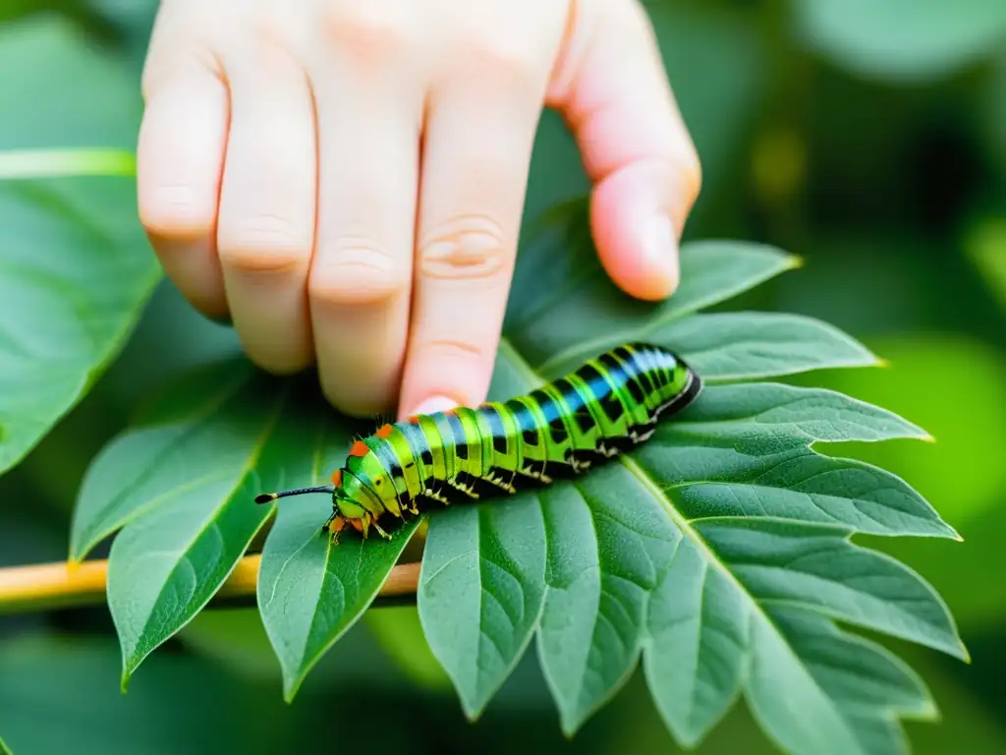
physical length of the green leaf @ x=197, y=504 - 2 inches
the green leaf @ x=197, y=504 camera range - 9 inches
